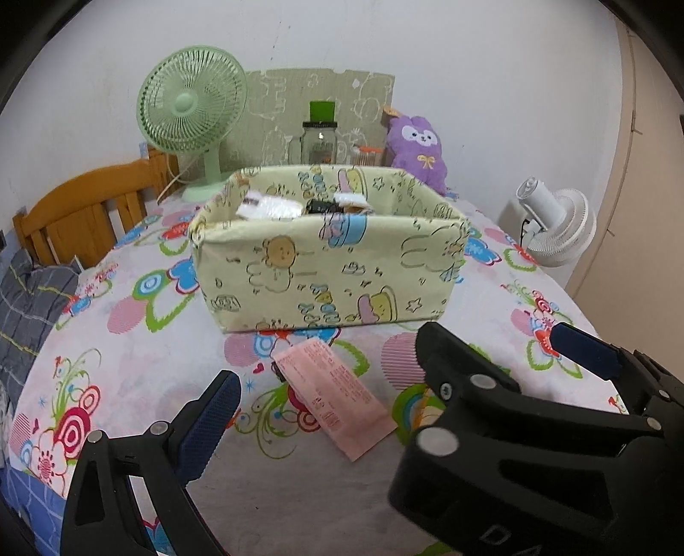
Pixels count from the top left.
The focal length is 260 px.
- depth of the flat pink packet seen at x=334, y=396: 0.161 m
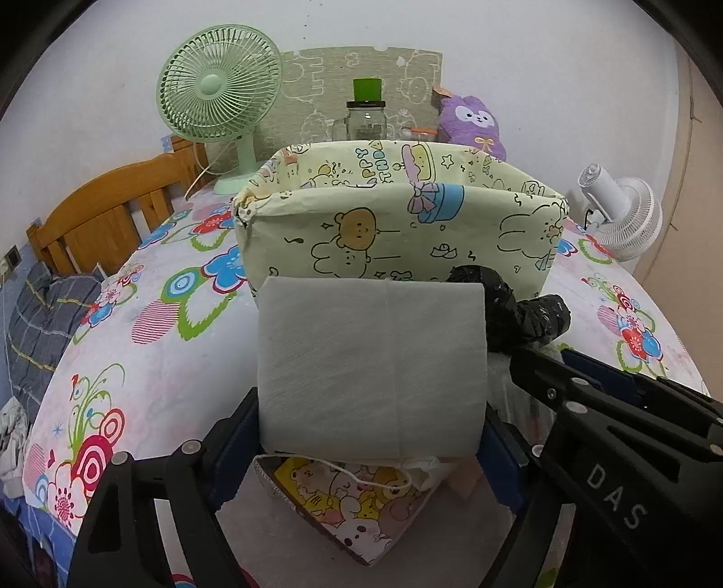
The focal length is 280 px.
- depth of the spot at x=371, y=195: 0.116 m
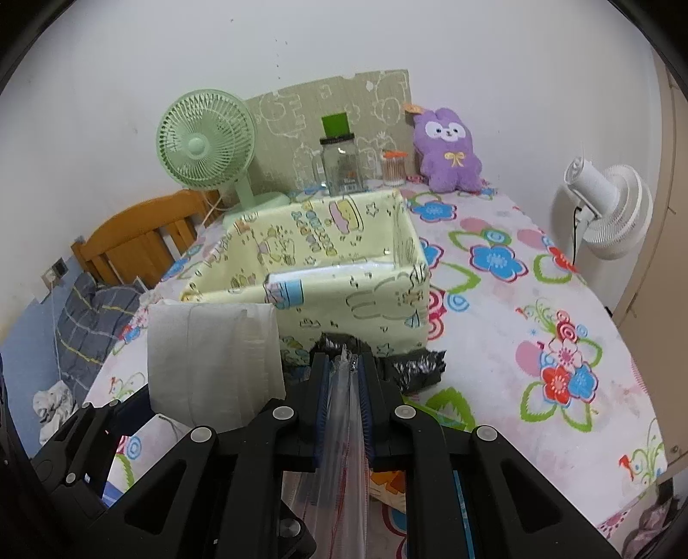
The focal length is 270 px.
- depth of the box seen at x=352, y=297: 0.173 m
